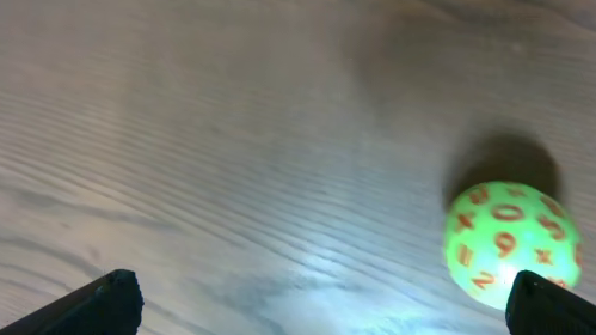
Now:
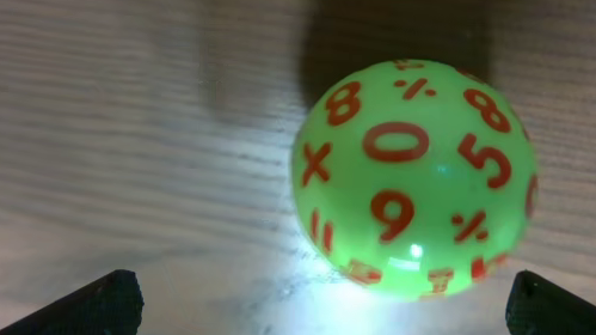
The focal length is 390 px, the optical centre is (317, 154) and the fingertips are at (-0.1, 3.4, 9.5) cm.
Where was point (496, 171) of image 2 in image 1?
[556, 232]
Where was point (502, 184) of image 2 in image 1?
[559, 238]
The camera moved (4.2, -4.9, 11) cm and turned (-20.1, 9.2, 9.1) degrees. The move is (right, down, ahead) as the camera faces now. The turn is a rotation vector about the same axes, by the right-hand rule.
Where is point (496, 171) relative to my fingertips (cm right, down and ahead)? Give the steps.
In image 1: (556, 232)
Lens distortion: small
Corrected for the turn = (556, 232) rotated by (20.1, -9.2, -9.1) degrees = (476, 62)
Shift in y = 62 - 171 = -109 px
Pixels from centre = 62 - 154 = -92 px
Depth = (focal length * move down - pixels from centre * move ahead) / shift = (390 * (-4.9) - (-92) * 11) / (-109) = (-1911 - (-1012)) / (-109) = -899 / (-109) = 8.2 cm
Right of the camera = (x - centre x) * depth / focal length = (496 - 317) * 8.2 / 390 = 3.8 cm
Down from the camera = (y - centre y) * depth / focal length = (171 - 154) * 8.2 / 390 = 0.4 cm
Offset = (right, down, depth) - fingertips = (3.8, 0.4, 8.2) - (-0.1, 3.4, 9.5) = (3.9, -3.0, -1.3) cm
Between the fingers? no
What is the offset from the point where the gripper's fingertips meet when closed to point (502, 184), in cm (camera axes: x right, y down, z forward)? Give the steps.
In image 1: (559, 238)
Lens distortion: small
Corrected for the turn = (559, 238) rotated by (20.1, -9.2, -9.1) degrees = (479, 67)
Shift in y = 67 - 184 = -117 px
Pixels from centre = 67 - 154 = -87 px
Depth = (focal length * move down - pixels from centre * move ahead) / shift = (390 * (-4.9) - (-87) * 11) / (-117) = (-1911 - (-957)) / (-117) = -954 / (-117) = 8.2 cm
Right of the camera = (x - centre x) * depth / focal length = (502 - 317) * 8.2 / 390 = 3.9 cm
Down from the camera = (y - centre y) * depth / focal length = (184 - 154) * 8.2 / 390 = 0.6 cm
Offset = (right, down, depth) - fingertips = (3.9, 0.6, 8.2) - (-0.1, 3.4, 9.5) = (4.0, -2.8, -1.3) cm
Between the fingers? no
